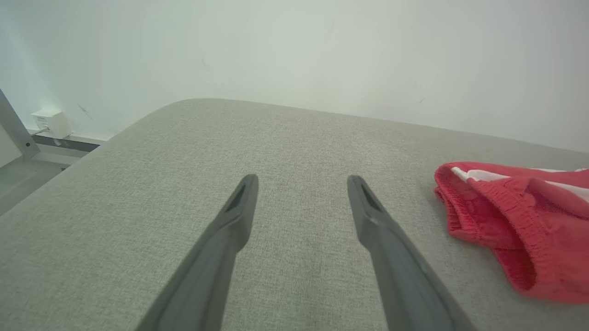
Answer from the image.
Prompt: camera to the small white box seen at (50, 124) distance pls
Measure in m. No need to be exact.
Response: Approx. 0.65 meters.

Prompt: distance from camera to pixel (207, 318) in m? No need to be exact.
Response: Approx. 0.06 meters.

Prompt: How distant is pixel (207, 318) from the small white box seen at (50, 124) in m? No need to be exact.
Response: Approx. 0.96 meters.

